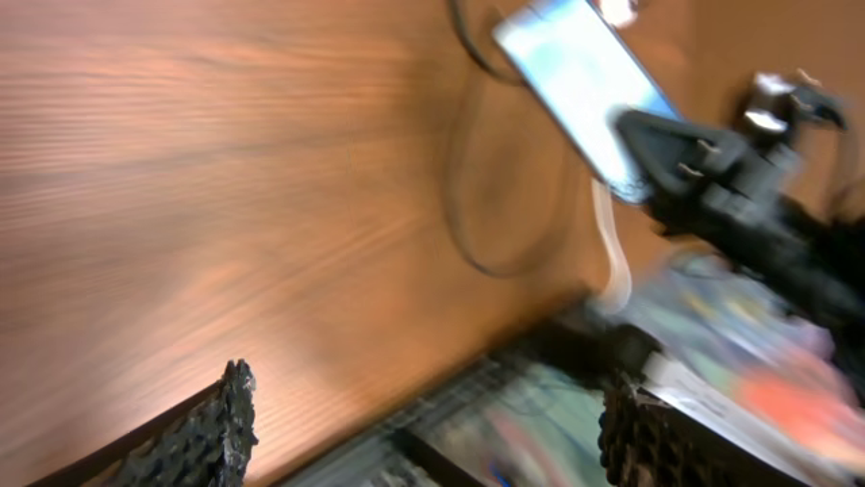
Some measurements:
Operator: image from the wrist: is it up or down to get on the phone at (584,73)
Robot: up
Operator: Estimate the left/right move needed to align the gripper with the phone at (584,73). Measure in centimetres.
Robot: right by 11.5 cm
